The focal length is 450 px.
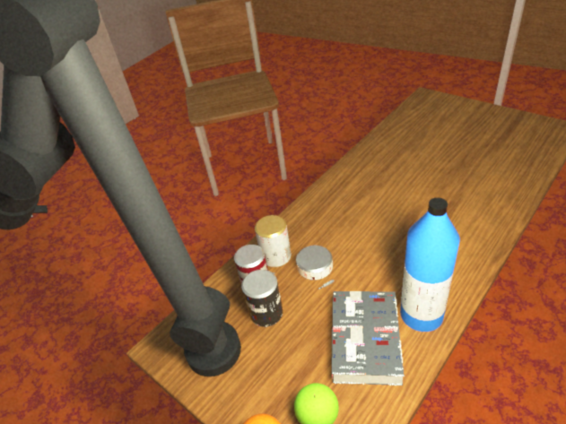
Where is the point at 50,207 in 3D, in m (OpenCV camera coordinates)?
(-1.303, -0.025, 2.542)

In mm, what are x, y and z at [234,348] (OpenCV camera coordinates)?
(-97, 273, 907)

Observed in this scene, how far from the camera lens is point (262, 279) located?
3.062ft

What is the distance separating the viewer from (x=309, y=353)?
0.918 meters

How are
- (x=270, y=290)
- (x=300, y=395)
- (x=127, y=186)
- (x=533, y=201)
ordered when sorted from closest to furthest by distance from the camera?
(x=127, y=186)
(x=300, y=395)
(x=270, y=290)
(x=533, y=201)

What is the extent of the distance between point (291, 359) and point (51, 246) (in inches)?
71.98

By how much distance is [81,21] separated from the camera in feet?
1.651

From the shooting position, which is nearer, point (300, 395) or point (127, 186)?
point (127, 186)

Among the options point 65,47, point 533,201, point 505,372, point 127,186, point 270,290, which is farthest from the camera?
point 505,372

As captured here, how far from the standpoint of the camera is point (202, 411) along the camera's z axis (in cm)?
85.6

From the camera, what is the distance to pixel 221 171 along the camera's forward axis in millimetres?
2603

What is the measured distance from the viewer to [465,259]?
41.27 inches

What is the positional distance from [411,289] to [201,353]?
0.426m

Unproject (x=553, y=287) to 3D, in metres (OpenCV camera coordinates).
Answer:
(1.060, 0.295, 1.775)

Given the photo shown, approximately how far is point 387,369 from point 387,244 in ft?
1.159

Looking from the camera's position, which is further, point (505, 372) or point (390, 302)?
point (505, 372)

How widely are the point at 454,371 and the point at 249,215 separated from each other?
117.9 centimetres

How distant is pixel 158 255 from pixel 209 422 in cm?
35.5

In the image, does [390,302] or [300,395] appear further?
[390,302]

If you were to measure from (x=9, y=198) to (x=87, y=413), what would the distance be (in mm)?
1240

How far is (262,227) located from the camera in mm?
1048

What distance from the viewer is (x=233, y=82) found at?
7.846 ft

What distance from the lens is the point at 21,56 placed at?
0.484 m
